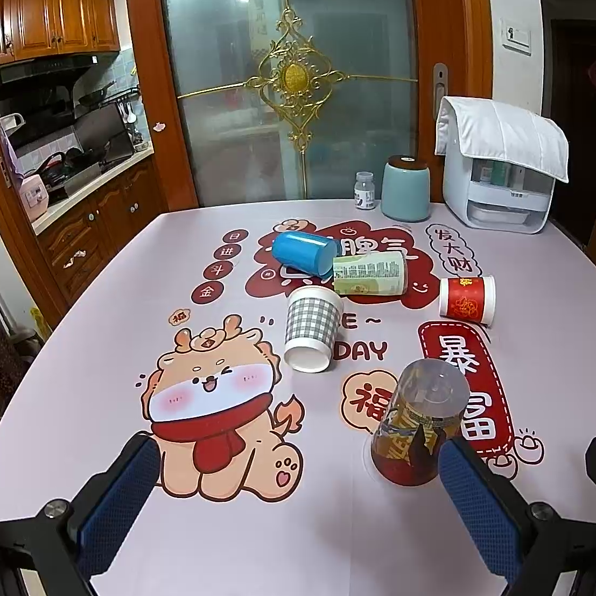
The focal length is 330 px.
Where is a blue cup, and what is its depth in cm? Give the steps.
Location: (304, 253)
Edge pixels: (298, 271), (310, 233)
Apparent size = √((310 − 298)² + (271 − 233)²) = 40 px
True size ≈ 6.3 cm
Distance = focal length × true size / apparent size = 330 × 6.3 / 40 = 52.0 cm
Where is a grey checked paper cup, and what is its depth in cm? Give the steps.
Location: (313, 325)
Edge pixels: (309, 372), (317, 286)
Apparent size = √((317 − 309)² + (372 − 286)²) = 86 px
True size ≈ 10.4 cm
Distance = focal length × true size / apparent size = 330 × 10.4 / 86 = 39.9 cm
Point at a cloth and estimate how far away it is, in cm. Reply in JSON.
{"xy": [506, 137], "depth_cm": 46.7}
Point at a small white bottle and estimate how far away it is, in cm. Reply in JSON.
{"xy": [365, 191], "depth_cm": 70.0}
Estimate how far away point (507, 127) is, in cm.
46.0
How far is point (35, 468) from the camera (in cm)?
31.4
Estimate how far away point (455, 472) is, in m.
0.097
